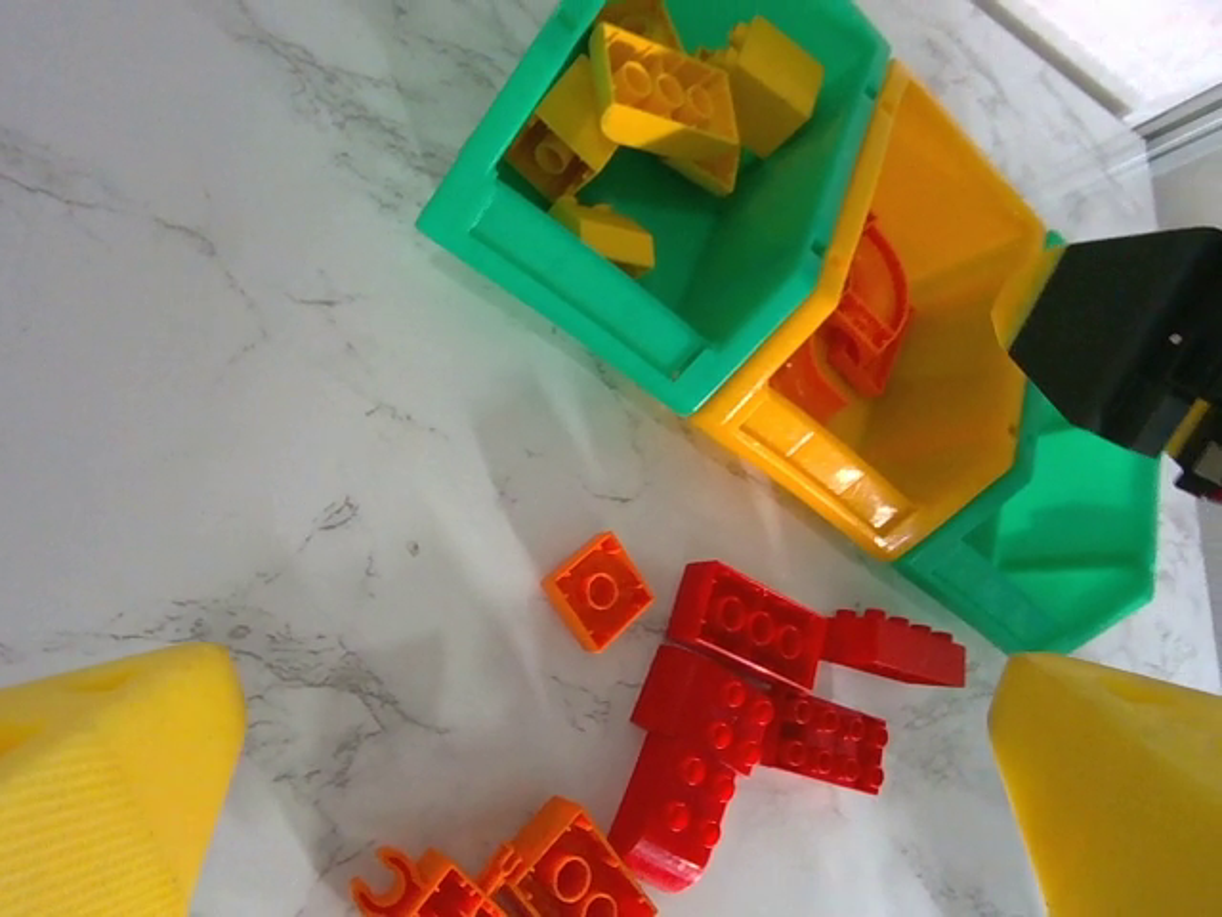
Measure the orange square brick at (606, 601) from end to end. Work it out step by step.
Actual span ~ 3.4 cm
Opposite edges: (572, 556), (626, 627)
Apparent span = sqrt((626 - 572)**2 + (627 - 556)**2) = 89 px
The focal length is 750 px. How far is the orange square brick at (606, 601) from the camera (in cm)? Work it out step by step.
Depth = focal length * actual span / apparent span = 750 * 3.4 / 89 = 28.7 cm
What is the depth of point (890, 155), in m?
0.345
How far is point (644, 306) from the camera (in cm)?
26.3
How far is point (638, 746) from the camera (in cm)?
28.0
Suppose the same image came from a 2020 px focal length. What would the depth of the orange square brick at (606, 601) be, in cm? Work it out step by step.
Depth = focal length * actual span / apparent span = 2020 * 3.4 / 89 = 77.2 cm
